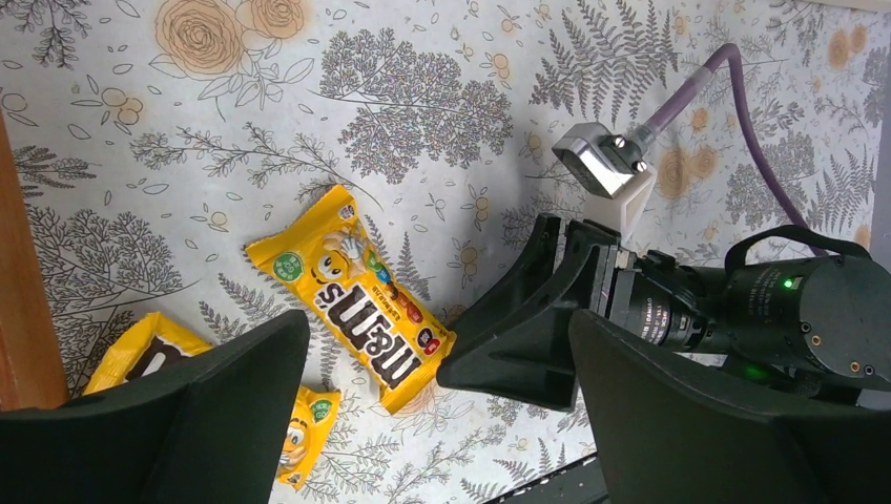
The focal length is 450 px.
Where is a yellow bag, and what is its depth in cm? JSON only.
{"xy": [319, 256], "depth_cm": 24.7}
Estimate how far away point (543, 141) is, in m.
0.327
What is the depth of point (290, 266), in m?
0.245
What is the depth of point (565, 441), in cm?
37.9
